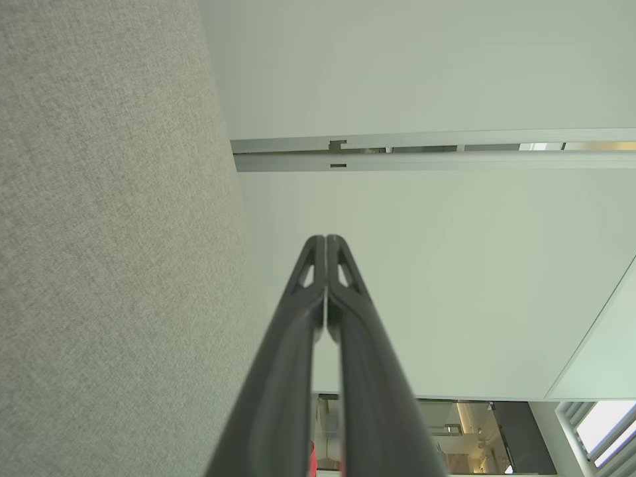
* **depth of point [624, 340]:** 1035mm.
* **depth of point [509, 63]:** 569mm.
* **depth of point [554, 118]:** 620mm.
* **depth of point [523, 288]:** 879mm.
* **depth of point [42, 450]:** 144mm.
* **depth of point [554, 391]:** 1206mm.
